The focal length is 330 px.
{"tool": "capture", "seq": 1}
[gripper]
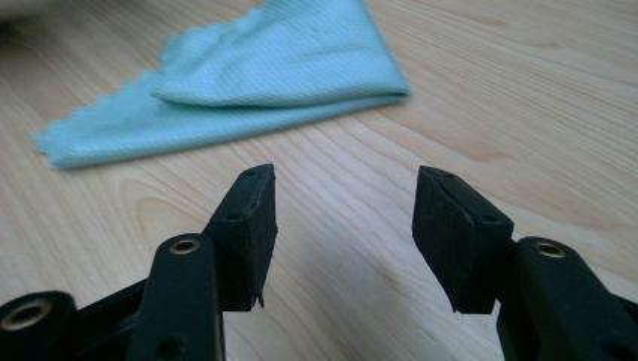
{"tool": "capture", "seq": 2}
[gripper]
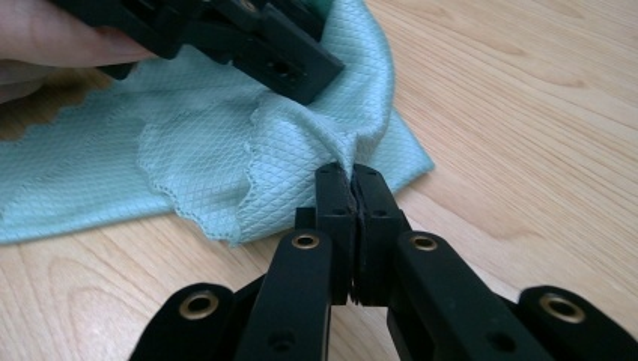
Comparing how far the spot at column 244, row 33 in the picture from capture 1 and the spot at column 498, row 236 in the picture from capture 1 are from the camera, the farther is the spot at column 244, row 33 in the picture from capture 1.
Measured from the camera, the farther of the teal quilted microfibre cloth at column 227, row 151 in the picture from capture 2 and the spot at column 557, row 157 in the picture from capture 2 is the spot at column 557, row 157 in the picture from capture 2.
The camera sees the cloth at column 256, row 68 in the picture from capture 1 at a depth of 167 mm.
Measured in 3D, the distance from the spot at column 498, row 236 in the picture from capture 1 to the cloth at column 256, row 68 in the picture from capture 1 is 139 mm.
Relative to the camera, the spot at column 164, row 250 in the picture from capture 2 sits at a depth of 118 mm.
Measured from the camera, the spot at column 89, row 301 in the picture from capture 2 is 108 mm away.
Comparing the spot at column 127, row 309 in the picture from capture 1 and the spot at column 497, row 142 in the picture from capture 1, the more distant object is the spot at column 497, row 142 in the picture from capture 1.
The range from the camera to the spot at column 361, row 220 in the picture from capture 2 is 78 mm.
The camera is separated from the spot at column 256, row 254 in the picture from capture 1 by 76 mm.
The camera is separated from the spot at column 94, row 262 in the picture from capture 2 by 115 mm.
